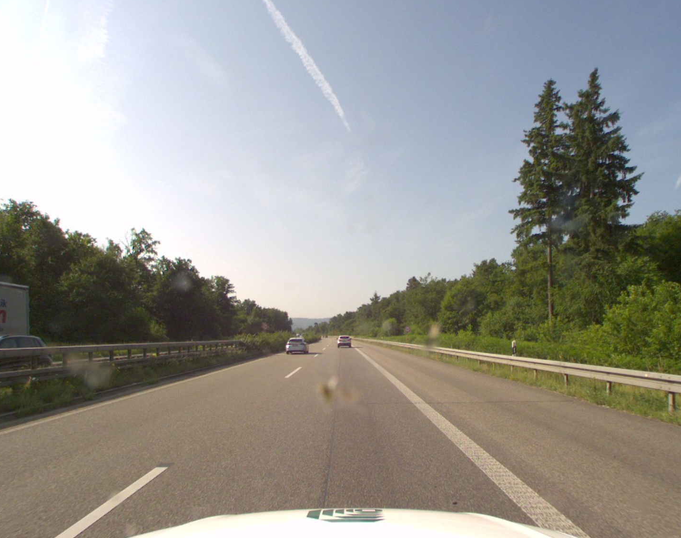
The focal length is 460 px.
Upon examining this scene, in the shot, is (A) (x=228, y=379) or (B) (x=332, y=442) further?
(A) (x=228, y=379)

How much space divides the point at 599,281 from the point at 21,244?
65.2m

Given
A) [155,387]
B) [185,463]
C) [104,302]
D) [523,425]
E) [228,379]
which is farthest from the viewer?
[104,302]

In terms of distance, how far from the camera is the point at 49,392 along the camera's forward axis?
10471mm

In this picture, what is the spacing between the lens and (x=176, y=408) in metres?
9.88

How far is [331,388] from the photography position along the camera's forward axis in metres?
13.3

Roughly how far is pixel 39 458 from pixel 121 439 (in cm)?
114

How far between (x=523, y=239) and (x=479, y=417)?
1992 inches

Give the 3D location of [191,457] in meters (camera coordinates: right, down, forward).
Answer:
(-1.90, 2.38, 5.62)

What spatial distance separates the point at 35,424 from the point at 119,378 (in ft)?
18.6

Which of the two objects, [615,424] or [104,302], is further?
[104,302]

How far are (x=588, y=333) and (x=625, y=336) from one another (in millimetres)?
7247

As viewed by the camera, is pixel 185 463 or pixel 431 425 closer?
pixel 185 463

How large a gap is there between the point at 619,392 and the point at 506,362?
5694 millimetres

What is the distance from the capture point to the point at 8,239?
54.6m

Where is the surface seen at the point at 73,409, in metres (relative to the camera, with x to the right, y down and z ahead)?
(-6.08, 3.16, 10.17)

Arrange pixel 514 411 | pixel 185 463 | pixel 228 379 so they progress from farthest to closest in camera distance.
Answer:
pixel 228 379
pixel 514 411
pixel 185 463

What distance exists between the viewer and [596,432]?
6834 millimetres

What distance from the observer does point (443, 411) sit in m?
8.84

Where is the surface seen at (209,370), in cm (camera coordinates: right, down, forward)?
(-645, 495, 2228)

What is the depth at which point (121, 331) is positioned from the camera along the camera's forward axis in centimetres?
7133

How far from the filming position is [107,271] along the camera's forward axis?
59575 millimetres

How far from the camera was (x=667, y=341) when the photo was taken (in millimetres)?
14149
